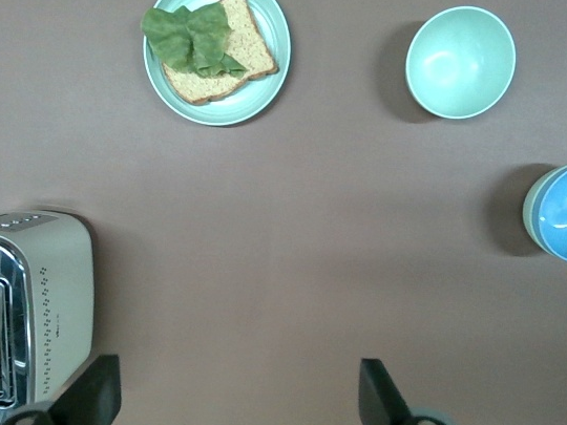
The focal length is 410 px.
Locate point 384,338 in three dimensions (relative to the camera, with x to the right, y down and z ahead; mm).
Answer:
(157, 196, 631)

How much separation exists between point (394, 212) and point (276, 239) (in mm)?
177

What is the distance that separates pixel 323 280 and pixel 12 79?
544 mm

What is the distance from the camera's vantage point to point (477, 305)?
2.044 feet

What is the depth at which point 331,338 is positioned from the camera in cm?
63.1

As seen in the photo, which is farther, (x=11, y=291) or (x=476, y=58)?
(x=476, y=58)

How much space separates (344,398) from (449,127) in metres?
0.443

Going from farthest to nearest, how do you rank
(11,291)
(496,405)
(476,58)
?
(496,405) → (476,58) → (11,291)

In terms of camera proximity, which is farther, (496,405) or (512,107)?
(496,405)

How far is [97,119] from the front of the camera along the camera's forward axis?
0.584 m

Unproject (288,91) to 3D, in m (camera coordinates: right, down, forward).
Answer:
(0.006, -0.170, 0.579)

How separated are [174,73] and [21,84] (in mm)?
233

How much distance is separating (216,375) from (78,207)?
34.1 cm

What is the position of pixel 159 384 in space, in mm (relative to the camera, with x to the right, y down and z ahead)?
(-203, 281, 644)

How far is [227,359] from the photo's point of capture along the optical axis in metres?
0.637

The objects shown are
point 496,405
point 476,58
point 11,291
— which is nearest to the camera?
point 11,291

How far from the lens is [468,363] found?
63.6 cm

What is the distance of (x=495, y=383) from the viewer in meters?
0.640

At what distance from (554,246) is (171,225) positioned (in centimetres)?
54.4

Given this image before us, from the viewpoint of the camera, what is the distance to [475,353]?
0.634 m

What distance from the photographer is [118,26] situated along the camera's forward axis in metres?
0.565

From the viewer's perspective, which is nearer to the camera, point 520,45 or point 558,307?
point 520,45

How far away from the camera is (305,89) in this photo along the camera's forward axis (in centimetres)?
57.8
